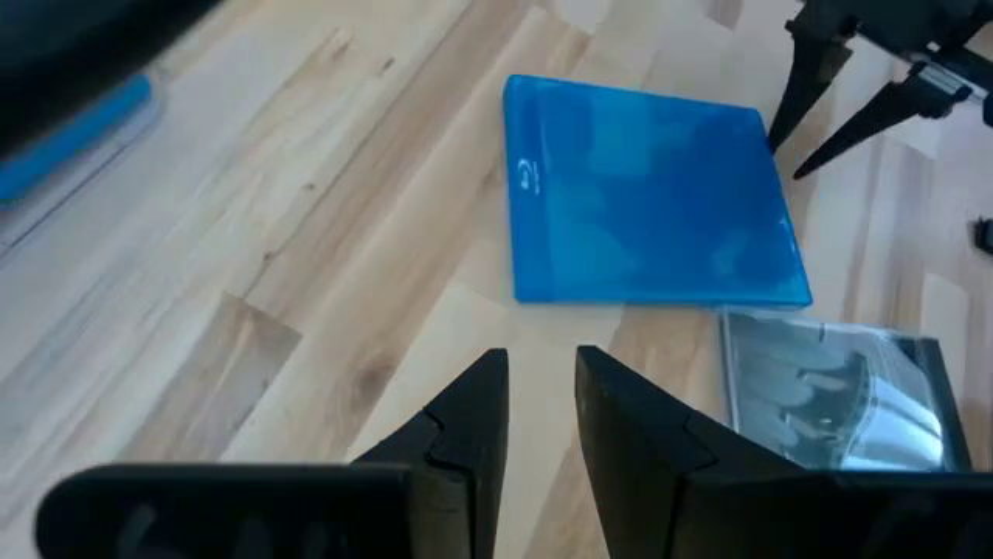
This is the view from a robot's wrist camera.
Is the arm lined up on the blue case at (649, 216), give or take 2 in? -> no
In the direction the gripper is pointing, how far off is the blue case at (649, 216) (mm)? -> 181 mm
